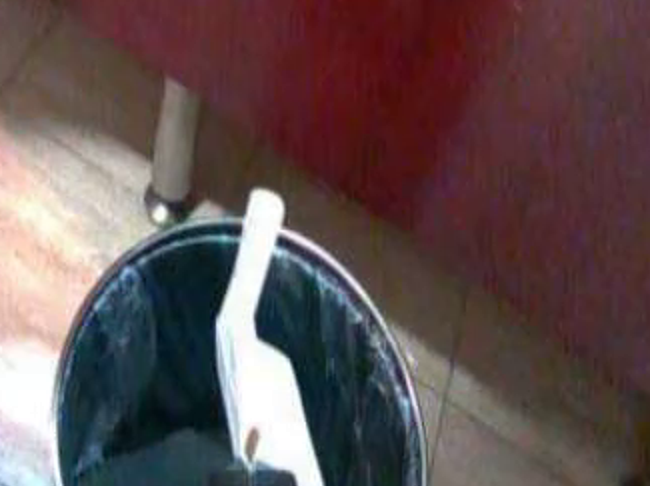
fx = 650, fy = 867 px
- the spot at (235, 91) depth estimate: 57.5 centimetres.
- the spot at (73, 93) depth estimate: 80.5 centimetres.
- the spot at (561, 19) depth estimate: 45.4 centimetres.
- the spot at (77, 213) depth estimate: 72.9 centimetres.
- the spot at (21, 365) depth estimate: 62.8 centimetres.
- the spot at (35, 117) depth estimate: 76.9 centimetres.
